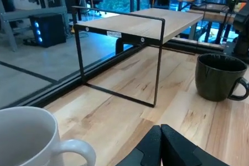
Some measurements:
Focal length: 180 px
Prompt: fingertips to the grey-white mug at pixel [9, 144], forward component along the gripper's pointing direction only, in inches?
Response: 3.8 in along the approach axis.

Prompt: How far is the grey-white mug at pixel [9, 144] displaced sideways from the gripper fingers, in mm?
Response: Should be 182 mm to the left.

